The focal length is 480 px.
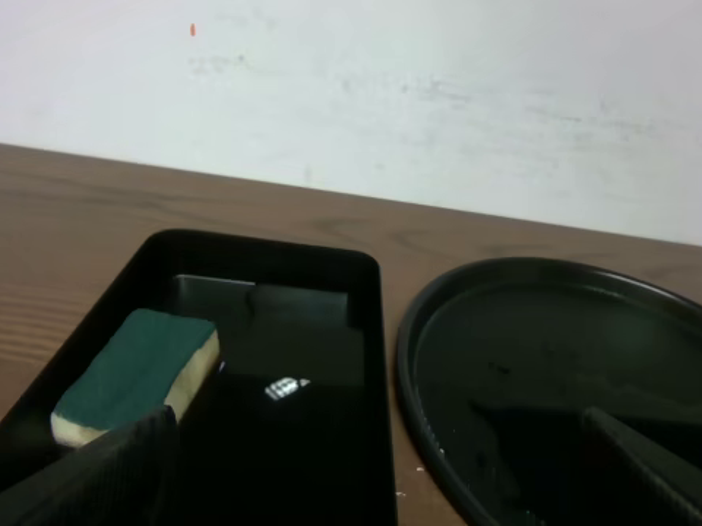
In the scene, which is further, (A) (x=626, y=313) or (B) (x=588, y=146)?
(B) (x=588, y=146)

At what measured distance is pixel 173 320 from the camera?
320 mm

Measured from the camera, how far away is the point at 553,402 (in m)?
0.336

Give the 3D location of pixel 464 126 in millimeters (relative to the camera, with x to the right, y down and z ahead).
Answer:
(133, -160, 549)

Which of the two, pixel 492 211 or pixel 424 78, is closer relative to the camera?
pixel 424 78

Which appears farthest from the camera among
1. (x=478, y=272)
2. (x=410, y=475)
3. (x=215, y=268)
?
(x=478, y=272)

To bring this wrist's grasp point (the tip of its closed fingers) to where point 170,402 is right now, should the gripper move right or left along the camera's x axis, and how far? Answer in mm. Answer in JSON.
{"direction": "left", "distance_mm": 106}

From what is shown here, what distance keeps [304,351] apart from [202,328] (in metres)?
0.077

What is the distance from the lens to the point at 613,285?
474mm

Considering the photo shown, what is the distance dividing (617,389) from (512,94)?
1.108 feet

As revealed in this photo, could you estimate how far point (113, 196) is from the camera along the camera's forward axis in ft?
1.730

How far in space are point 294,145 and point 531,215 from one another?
12.37 inches

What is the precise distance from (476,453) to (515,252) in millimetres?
299

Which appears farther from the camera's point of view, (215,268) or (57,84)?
(57,84)

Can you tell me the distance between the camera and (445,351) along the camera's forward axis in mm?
371

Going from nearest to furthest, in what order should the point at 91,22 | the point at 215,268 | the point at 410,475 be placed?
the point at 410,475 < the point at 215,268 < the point at 91,22

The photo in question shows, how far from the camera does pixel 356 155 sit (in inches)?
22.59

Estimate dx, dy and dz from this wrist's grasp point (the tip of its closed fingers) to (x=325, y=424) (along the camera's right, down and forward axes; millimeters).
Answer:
(-20, 68, 205)

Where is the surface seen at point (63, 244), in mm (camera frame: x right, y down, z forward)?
(-257, -16, 437)

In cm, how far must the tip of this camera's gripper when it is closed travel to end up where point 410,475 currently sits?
20.7

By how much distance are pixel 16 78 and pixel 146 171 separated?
0.172m

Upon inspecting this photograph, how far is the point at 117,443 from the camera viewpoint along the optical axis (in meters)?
0.079

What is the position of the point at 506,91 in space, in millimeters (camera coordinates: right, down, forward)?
(176, -194, 527)

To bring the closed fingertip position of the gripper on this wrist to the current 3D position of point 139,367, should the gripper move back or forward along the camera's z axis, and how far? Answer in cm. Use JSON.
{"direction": "forward", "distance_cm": 18.7}

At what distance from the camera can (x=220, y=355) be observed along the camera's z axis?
1.117ft

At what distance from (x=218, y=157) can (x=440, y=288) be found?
0.329m

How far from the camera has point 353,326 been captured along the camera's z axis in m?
0.386
